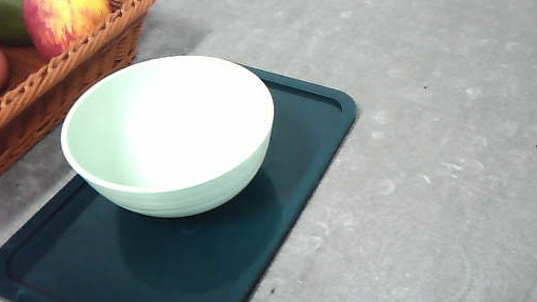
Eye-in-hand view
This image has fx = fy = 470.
the basket depth	13.3 in.
further back: the tray near (146,286) or the bowl	The bowl.
3D dist the basket near (11,121) to the tray near (146,286)	6.3 in.
the bowl grasp width	4.7 in.
the red apple near (64,5) → the bowl near (167,136) length	5.5 in.
